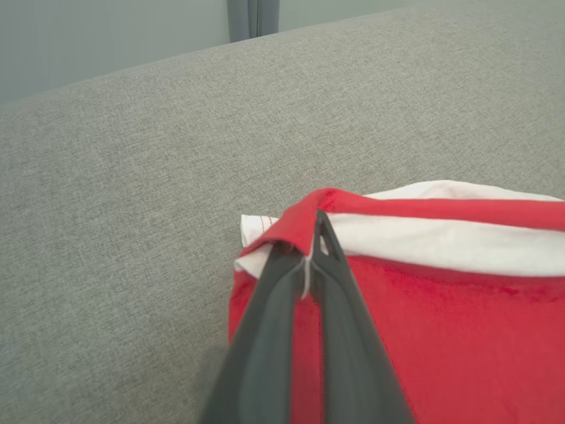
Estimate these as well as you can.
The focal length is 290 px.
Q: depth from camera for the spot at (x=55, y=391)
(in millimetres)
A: Somewhere near 137 millimetres.
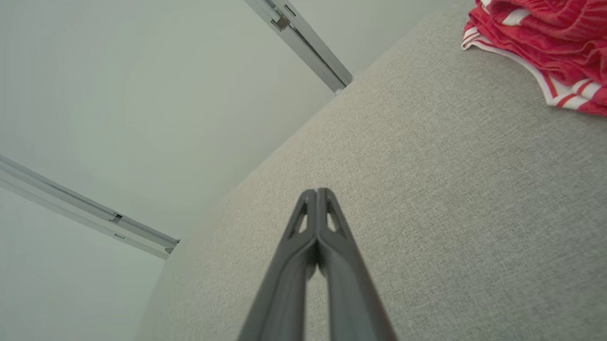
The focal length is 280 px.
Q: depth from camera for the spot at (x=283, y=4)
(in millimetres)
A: Somewhere near 698 millimetres.
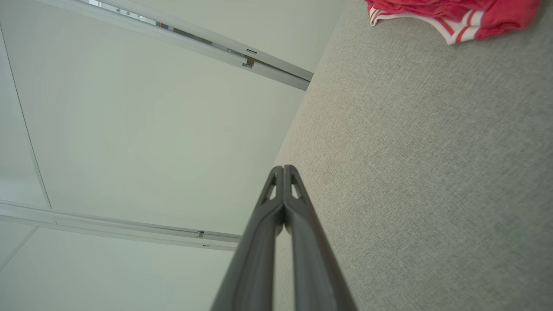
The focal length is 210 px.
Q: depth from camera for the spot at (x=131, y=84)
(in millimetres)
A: Somewhere near 762 millimetres.
